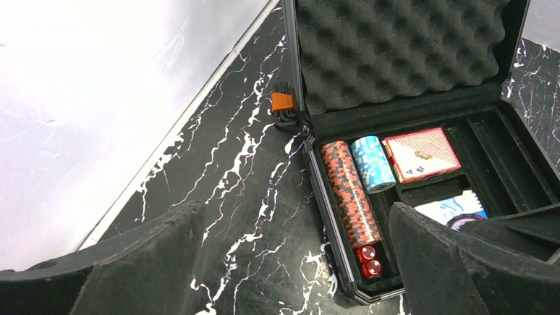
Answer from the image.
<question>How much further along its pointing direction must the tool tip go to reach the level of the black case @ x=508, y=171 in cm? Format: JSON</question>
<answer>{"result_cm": 20.7}</answer>
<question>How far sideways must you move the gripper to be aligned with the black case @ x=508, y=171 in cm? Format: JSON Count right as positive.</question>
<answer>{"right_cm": 30.4}</answer>
